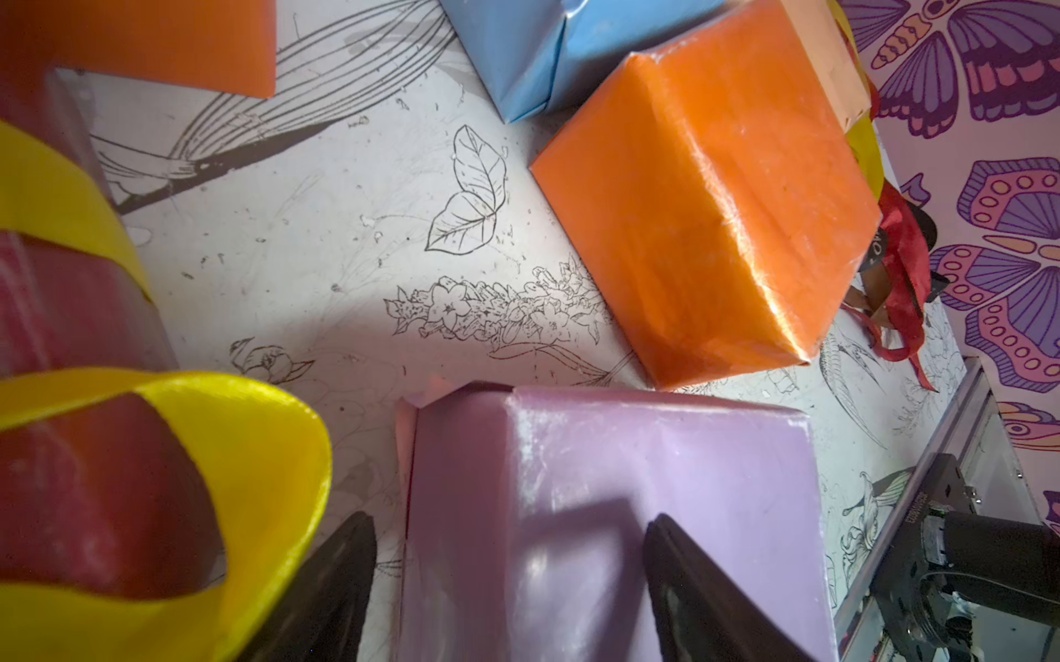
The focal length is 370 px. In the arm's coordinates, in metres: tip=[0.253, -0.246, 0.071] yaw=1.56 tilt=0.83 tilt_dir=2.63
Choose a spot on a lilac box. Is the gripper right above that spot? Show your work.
Lilac box: at (601, 458)
Going straight down, the gripper lands at: (512, 534)
Gap right in the picture ≈ 0.017 m
Gap up in the picture ≈ 0.018 m
Picture right, in the arm's axes = (cos(yaw), sin(yaw)) = (cos(1.56), sin(1.56)) = (0.011, 1.000)
Picture up, in the arm's axes = (-sin(yaw), cos(yaw)) = (-1.000, 0.011)
Move = gap right · picture right + gap up · picture up = 0.017 · (0.011, 1.000) + 0.018 · (-1.000, 0.011) = (-0.018, 0.017) m
Goal = tip + move = (0.253, -0.246) + (-0.018, 0.017) = (0.235, -0.229) m
Distance to move = √((-0.018)² + 0.017²) = 0.025 m
Lined up (within 0.02 m)? 0.025 ≥ 0.02, so no
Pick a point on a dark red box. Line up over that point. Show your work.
Dark red box: at (96, 492)
Going straight down, the gripper lands at: (512, 534)
Gap right in the picture ≈ -0.076 m
Gap up in the picture ≈ 0.017 m
Picture right, in the arm's axes = (cos(yaw), sin(yaw)) = (cos(1.56), sin(1.56)) = (0.011, 1.000)
Picture up, in the arm's axes = (-sin(yaw), cos(yaw)) = (-1.000, 0.011)
Move = gap right · picture right + gap up · picture up = -0.076 · (0.011, 1.000) + 0.017 · (-1.000, 0.011) = (-0.018, -0.076) m
Goal = tip + move = (0.253, -0.246) + (-0.018, -0.076) = (0.235, -0.322) m
Distance to move = √((-0.018)² + (-0.076)²) = 0.078 m
Already lined up (within 0.02 m)? 0.078 ≥ 0.02, so no
